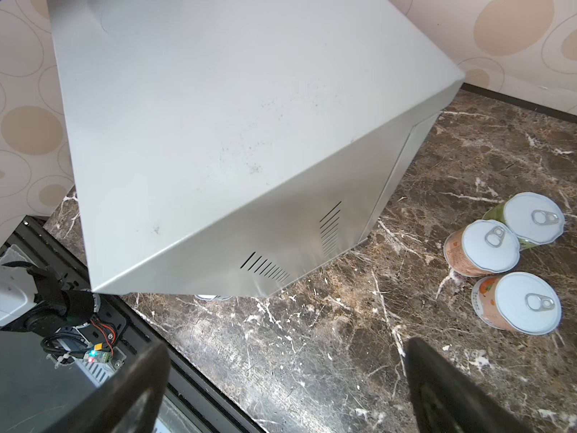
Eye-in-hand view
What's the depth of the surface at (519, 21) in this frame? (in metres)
I'd estimate 0.411 m.
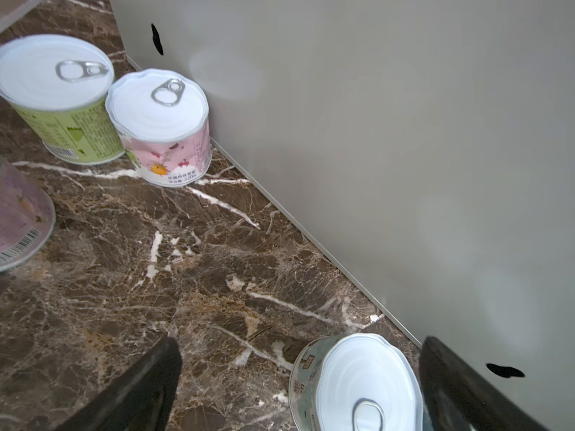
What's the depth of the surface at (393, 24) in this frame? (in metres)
I'd estimate 0.099 m.
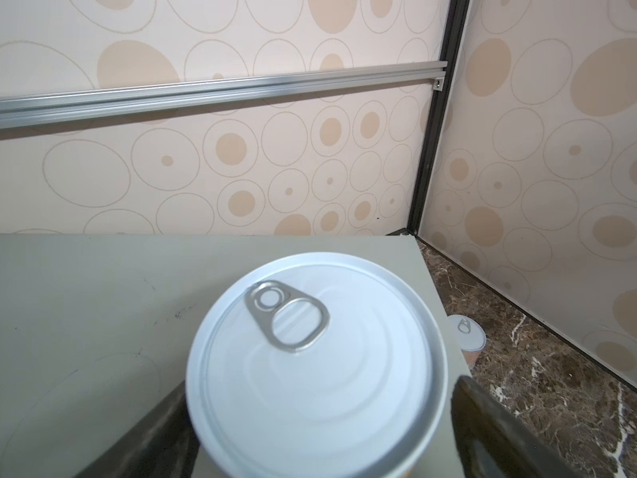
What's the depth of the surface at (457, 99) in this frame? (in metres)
I'd estimate 0.683 m.
